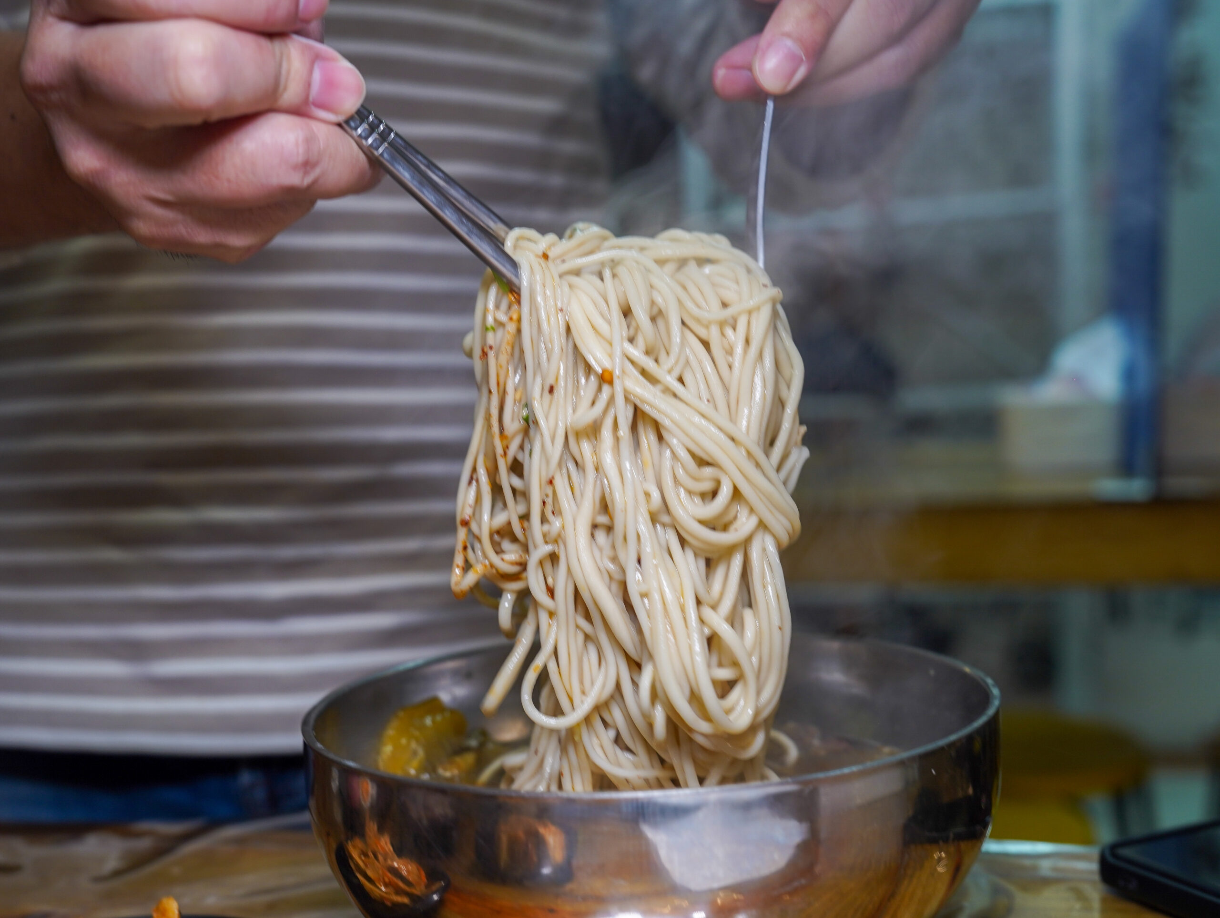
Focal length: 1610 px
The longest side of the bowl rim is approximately 18.5 cm.
